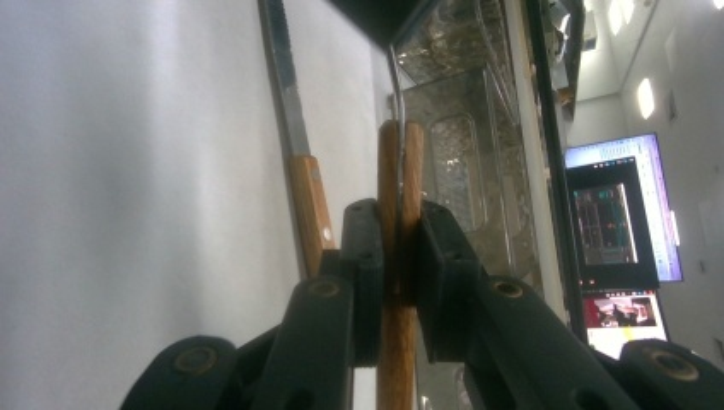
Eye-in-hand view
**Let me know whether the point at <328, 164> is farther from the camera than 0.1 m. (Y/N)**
Y.

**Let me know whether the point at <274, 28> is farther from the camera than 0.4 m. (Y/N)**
N.

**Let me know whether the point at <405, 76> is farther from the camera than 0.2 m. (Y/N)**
Y.

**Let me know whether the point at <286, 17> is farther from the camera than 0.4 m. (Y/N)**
N.

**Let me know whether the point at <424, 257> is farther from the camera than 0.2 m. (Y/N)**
N.

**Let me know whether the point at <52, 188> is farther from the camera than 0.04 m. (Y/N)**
Y.

